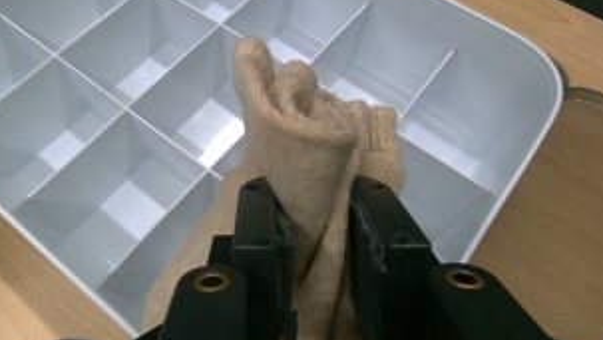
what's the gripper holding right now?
a beige knitted item, like a sock
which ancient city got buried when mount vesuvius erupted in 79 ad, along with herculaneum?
that was pompeii.
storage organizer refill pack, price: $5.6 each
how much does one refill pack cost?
one refill pack costs $5.6.
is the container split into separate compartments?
yes, it's divided into a bunch of compartments.
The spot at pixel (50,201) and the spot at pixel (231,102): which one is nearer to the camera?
the spot at pixel (50,201)
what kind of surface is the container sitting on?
it's on a light brown, wood-look surface.
